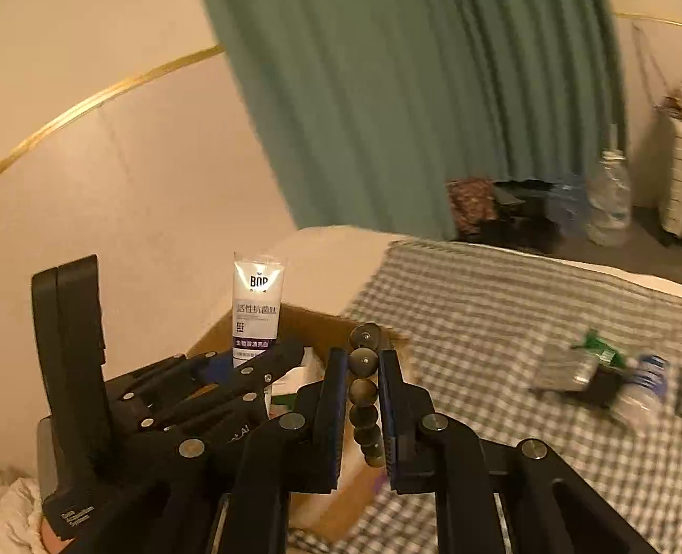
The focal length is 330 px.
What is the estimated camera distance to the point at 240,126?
27.90 inches

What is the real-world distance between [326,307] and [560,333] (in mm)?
407

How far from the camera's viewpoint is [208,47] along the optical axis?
592 mm

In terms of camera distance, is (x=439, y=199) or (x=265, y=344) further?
(x=439, y=199)

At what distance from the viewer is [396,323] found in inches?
20.53

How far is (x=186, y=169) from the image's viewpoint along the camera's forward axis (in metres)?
0.642

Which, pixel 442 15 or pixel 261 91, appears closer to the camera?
pixel 261 91

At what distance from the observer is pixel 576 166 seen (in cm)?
154.0

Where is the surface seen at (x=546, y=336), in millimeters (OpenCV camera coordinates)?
(288, 85, 388)

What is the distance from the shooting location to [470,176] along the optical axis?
68.53 inches

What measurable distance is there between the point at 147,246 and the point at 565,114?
2.091 m

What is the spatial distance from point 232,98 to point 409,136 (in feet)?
2.512

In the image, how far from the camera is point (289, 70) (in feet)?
2.647

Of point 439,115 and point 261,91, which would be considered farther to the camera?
point 439,115

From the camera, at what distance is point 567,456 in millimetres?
260

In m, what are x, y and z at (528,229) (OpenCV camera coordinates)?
(0.943, -0.242, 1.441)

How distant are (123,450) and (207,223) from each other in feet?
2.244
